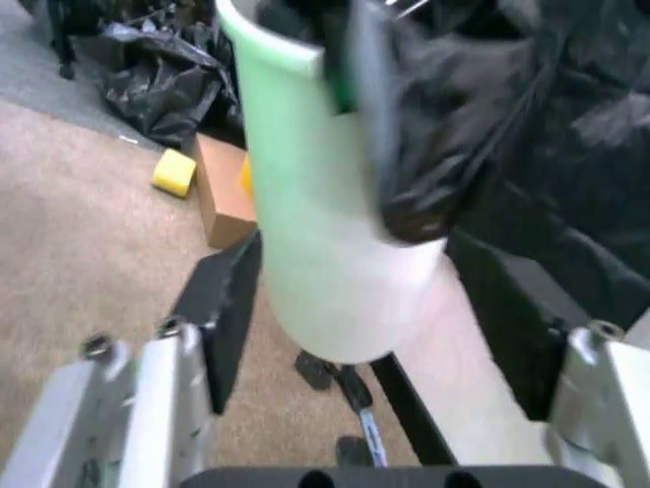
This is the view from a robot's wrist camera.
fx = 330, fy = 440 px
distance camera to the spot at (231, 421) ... 16.5 inches
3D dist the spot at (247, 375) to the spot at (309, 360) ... 4.4 inches
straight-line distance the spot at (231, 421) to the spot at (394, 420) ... 10.7 inches
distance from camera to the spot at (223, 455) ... 15.3 inches
